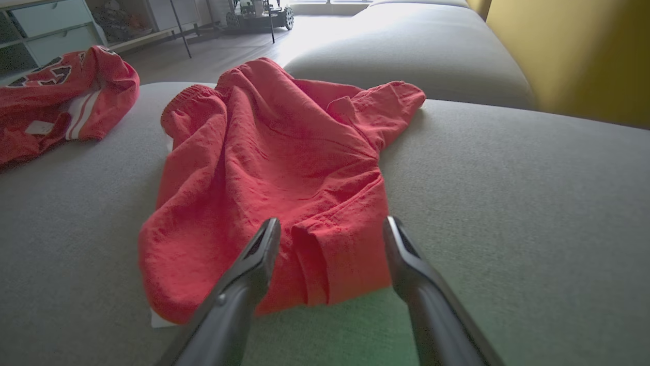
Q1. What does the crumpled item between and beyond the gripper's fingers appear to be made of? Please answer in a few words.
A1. Woven fabric

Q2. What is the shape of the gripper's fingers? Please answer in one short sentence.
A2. The fingers are long and narrow, tapering towards their tips.

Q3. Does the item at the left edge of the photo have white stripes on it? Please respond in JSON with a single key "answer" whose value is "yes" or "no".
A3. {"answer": "yes"}

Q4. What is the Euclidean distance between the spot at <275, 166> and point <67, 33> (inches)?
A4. 87.0 in

